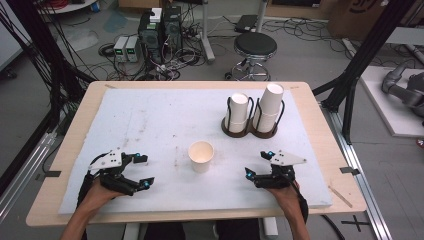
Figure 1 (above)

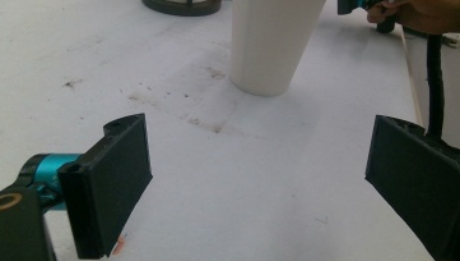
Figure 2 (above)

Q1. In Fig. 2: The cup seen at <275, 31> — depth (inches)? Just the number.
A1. 7.7

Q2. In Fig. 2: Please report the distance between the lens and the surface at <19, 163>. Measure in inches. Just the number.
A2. 5.9

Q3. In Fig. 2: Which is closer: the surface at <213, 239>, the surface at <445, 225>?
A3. surface at <445, 225>

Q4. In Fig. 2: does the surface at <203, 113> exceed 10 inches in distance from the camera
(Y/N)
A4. N.

